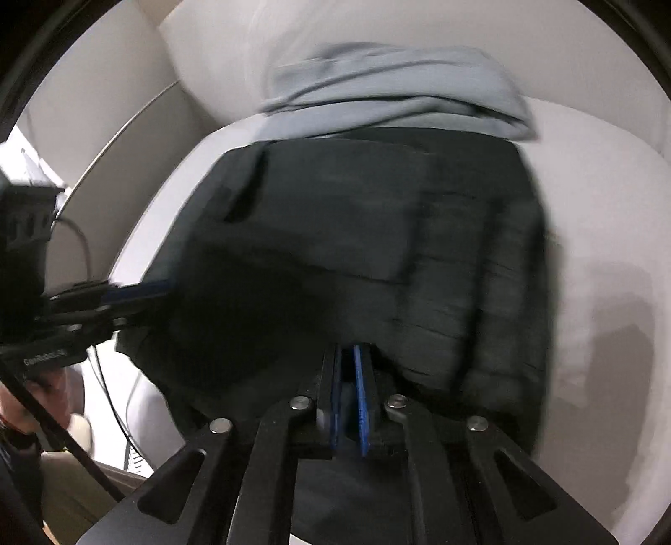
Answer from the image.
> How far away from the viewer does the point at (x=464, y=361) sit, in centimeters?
10.4cm
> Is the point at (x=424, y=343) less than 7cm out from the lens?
No
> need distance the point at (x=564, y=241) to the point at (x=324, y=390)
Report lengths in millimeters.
190mm
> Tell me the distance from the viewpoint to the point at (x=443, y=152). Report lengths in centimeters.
17.8cm
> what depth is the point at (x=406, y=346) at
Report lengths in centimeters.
11.1cm
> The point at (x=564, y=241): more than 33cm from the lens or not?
No
